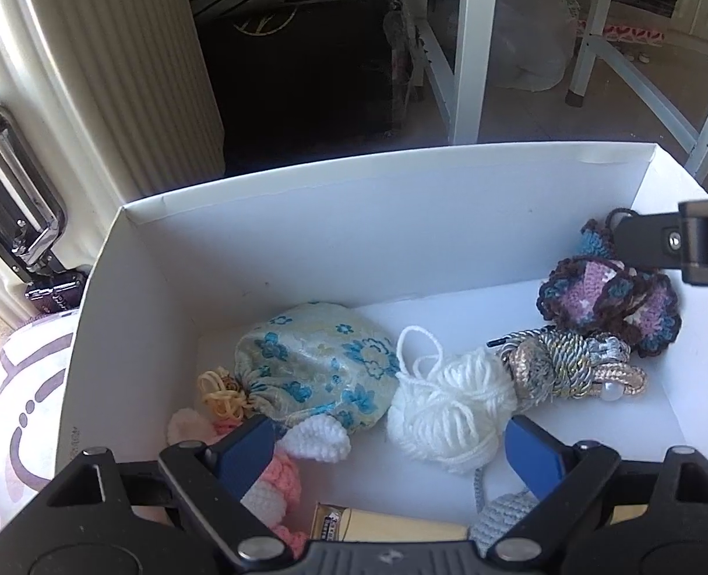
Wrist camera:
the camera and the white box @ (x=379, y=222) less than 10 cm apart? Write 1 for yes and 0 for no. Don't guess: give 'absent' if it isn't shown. 0
